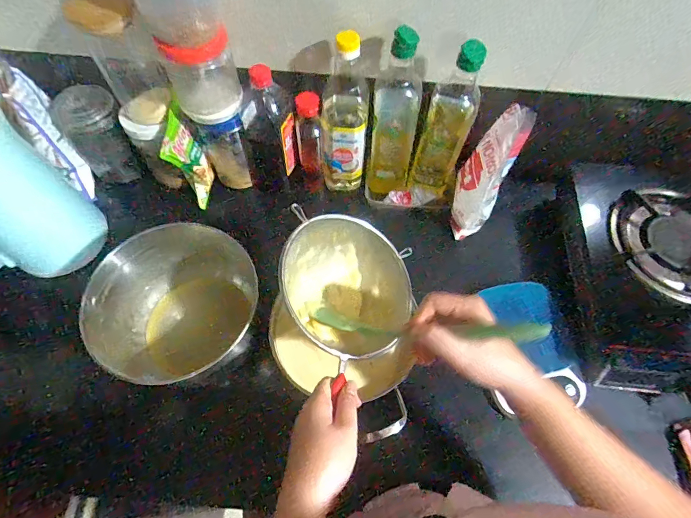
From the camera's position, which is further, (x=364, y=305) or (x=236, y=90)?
(x=236, y=90)

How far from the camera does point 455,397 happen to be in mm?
470

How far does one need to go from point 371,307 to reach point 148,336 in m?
0.365

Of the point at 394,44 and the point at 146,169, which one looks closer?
the point at 394,44

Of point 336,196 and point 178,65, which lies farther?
point 336,196

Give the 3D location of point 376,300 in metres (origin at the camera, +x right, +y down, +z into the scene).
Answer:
(0.042, 0.057, 0.518)

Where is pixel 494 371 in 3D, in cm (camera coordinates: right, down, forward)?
(13.5, 10.2, 34.4)

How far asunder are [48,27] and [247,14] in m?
0.360

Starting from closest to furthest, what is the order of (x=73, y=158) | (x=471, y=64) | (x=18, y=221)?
1. (x=471, y=64)
2. (x=18, y=221)
3. (x=73, y=158)

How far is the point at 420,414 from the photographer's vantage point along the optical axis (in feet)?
1.580

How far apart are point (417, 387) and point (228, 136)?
1.588ft

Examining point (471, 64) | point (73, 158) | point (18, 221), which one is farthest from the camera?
point (73, 158)

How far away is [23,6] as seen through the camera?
23.33 inches

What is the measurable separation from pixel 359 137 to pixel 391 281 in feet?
0.860

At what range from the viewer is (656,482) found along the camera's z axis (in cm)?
33.0

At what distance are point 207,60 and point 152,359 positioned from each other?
1.500 feet

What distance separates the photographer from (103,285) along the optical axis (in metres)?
0.521

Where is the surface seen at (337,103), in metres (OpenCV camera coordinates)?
(-0.013, -0.257, 0.630)

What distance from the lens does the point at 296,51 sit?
579 millimetres

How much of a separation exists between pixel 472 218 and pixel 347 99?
0.948ft

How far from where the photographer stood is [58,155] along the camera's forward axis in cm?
64.8

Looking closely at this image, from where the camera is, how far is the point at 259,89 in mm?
554

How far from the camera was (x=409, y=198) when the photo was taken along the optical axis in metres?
0.704
